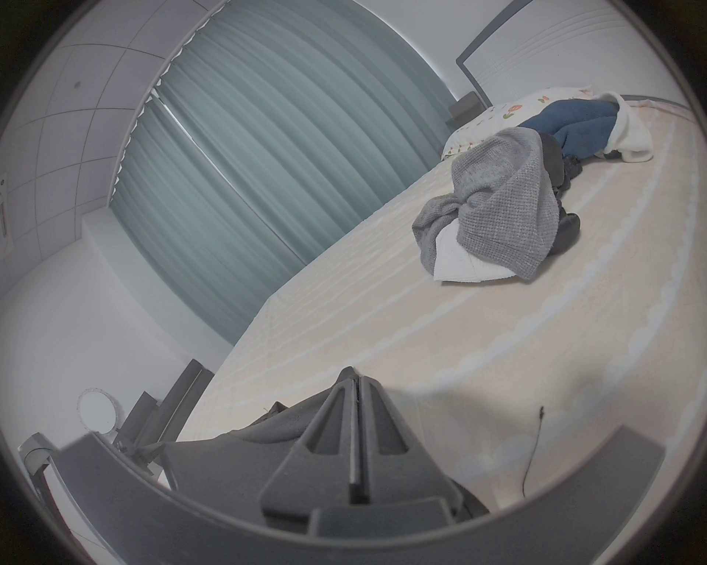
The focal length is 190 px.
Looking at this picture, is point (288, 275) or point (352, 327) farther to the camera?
point (288, 275)

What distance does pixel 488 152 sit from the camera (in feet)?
0.576

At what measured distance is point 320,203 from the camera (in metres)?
1.347

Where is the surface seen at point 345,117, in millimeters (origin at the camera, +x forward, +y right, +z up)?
(1045, -52, 1119)

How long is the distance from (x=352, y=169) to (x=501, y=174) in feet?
4.201

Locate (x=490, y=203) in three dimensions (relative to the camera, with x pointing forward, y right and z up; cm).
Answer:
(13.9, 12.2, 7.0)

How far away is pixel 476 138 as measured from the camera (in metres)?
0.571

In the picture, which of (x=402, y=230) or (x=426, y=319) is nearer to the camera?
(x=426, y=319)

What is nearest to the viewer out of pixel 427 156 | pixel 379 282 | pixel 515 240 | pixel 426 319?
pixel 515 240

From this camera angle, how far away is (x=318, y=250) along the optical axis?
5.009 ft

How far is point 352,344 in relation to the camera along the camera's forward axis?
0.917ft

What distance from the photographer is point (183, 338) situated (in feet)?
5.517

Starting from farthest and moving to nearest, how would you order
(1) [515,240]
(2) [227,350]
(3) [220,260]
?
(2) [227,350] > (3) [220,260] > (1) [515,240]

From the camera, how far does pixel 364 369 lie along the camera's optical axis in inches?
8.75

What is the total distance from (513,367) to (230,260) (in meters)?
2.009

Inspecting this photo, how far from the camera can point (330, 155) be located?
118.0 centimetres

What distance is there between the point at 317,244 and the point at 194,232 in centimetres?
125.1

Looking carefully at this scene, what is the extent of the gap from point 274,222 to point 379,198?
84.5 cm

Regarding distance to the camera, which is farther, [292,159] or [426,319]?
[292,159]

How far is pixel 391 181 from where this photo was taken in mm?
1250

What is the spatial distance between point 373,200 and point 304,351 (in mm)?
1226

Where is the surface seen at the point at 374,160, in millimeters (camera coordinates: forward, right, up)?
(1189, 150, 849)

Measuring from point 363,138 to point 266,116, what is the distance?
72.3cm
